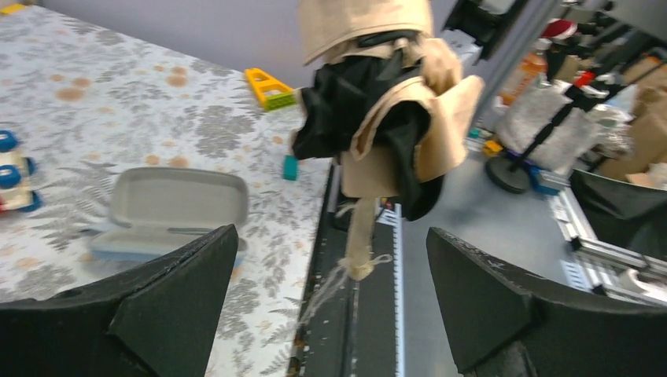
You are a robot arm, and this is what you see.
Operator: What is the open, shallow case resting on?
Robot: It is resting on a pale tabletop with a speckled, spotted pattern.
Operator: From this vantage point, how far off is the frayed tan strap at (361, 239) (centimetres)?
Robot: I'd estimate 17.2 centimetres.
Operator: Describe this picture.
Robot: Two dark gripper fingers reach toward a bundle of tan and black material with a frayed strip hanging down, beside a patterned table holding an open grey case and a few small colourful items, with a cluttered room behind.
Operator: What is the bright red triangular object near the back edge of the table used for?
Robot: The triangular object there is yellow, not red, and the photo doesn't show what it is used for.
